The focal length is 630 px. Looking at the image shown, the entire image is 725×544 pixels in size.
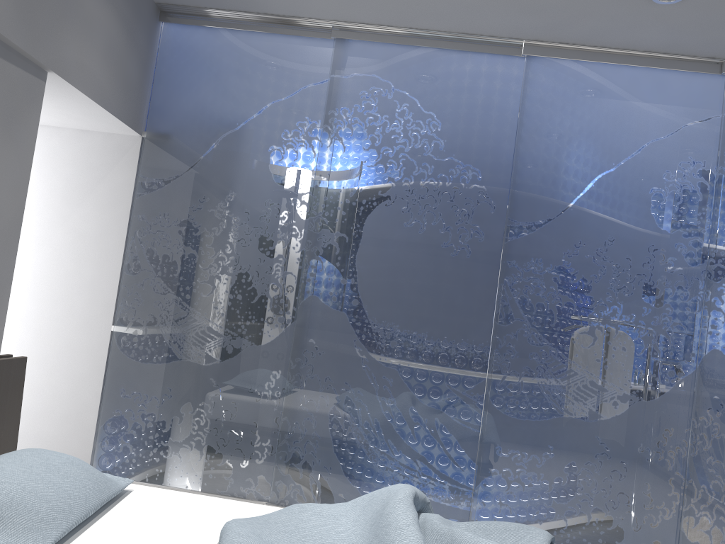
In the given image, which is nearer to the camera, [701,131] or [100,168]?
[701,131]

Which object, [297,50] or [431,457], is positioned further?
[297,50]

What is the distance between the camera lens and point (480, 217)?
11.2 feet

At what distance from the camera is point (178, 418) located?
137 inches

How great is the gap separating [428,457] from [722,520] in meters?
1.50

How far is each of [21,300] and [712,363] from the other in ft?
12.5

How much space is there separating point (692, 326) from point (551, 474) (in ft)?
3.48

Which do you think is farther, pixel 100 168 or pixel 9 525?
pixel 100 168

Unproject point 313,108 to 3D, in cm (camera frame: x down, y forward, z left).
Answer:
(-92, 355, 28)

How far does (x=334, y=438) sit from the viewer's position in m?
3.39

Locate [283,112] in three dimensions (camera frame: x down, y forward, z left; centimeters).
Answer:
(-90, 356, 45)

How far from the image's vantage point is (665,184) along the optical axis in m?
3.34

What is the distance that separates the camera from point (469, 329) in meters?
3.38

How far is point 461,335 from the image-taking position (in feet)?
11.1

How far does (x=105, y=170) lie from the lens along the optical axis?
3.64 metres

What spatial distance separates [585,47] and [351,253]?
66.6 inches

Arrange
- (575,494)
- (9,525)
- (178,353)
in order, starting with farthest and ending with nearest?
(178,353) → (575,494) → (9,525)

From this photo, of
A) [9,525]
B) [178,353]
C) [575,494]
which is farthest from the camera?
[178,353]

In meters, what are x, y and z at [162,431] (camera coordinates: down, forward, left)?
(0.88, 3.48, 1.11)

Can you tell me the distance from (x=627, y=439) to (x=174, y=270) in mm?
2605

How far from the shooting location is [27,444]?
3.55 m

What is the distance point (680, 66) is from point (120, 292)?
10.9 feet

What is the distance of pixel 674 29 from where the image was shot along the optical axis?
3.10 m
